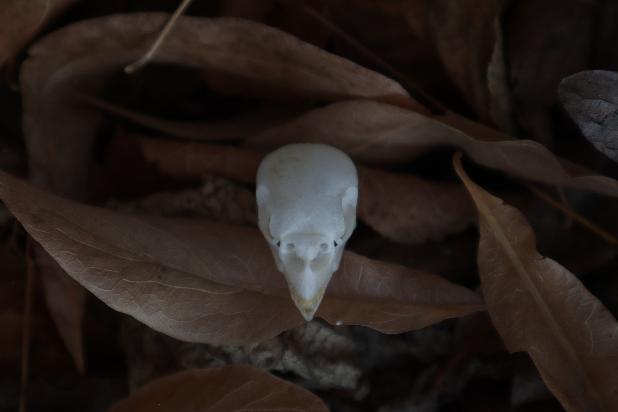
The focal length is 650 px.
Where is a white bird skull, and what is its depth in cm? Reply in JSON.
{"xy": [306, 215], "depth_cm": 9.2}
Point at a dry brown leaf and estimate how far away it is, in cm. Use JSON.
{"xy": [184, 47], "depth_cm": 10.8}
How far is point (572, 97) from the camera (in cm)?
9.7
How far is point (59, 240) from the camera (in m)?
0.094
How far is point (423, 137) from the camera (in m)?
0.108
